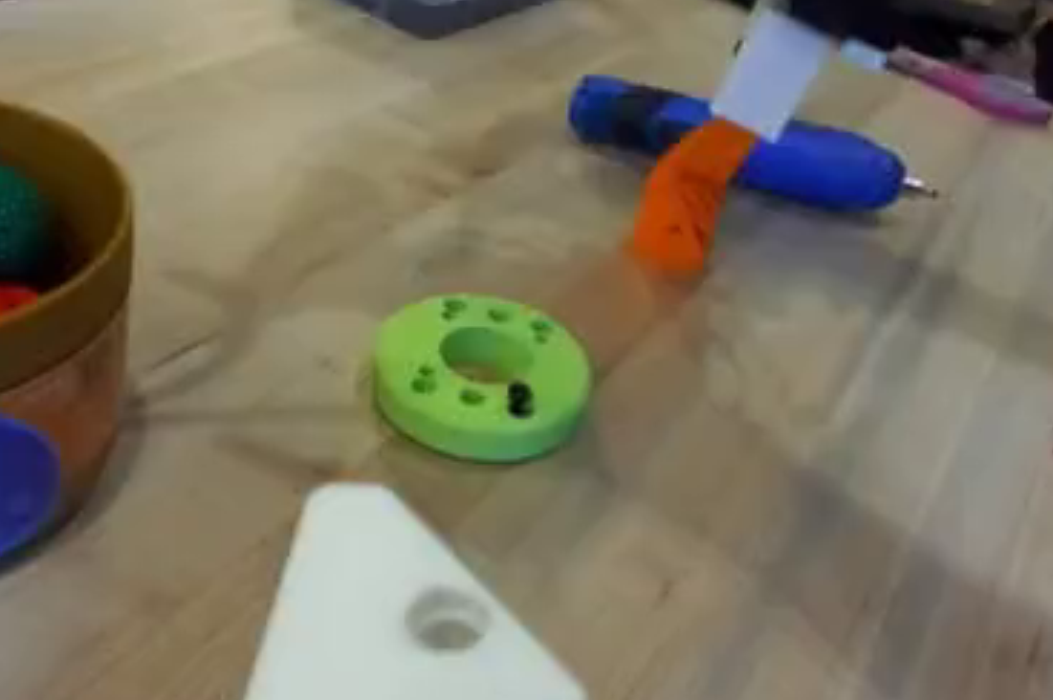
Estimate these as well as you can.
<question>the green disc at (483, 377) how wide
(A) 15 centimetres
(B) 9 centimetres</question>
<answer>B</answer>
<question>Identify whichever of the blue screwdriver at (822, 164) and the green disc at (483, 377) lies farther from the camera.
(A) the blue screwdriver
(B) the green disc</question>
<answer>A</answer>
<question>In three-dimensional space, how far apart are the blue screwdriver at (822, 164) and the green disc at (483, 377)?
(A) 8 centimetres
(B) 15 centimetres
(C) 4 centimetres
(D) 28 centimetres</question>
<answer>D</answer>
